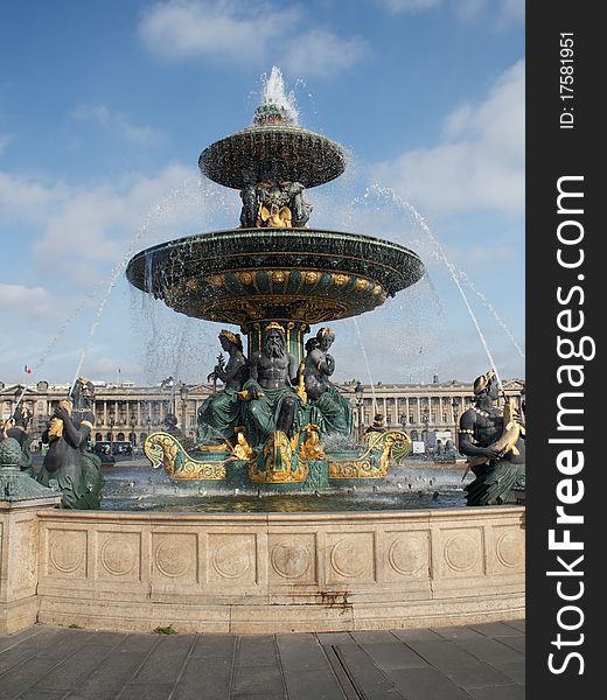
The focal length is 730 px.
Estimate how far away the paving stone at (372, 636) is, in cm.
600.8
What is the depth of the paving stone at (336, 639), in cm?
597.7
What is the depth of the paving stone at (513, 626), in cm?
639.1
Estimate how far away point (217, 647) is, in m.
5.777
